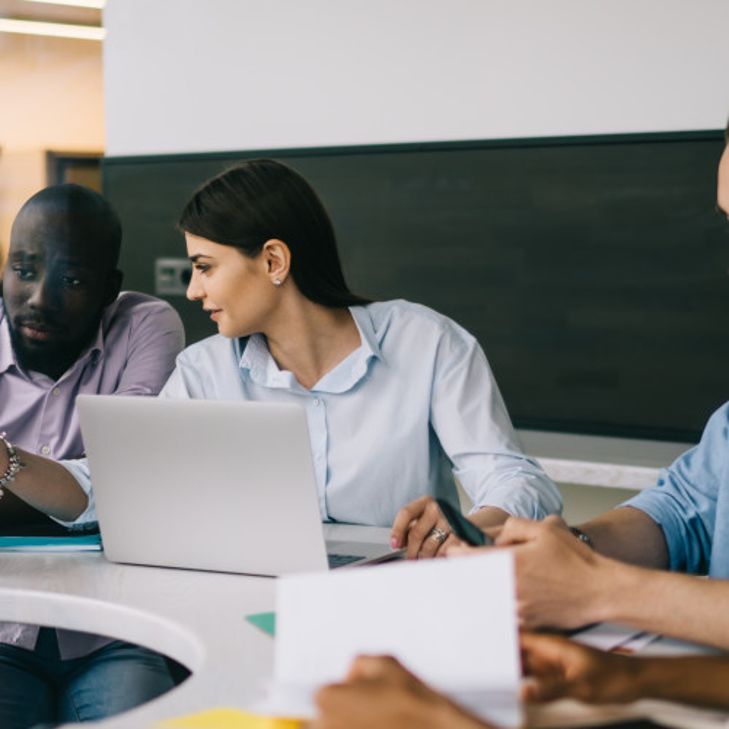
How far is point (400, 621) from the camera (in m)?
0.862
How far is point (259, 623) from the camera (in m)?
1.221
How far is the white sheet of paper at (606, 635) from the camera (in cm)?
114.5
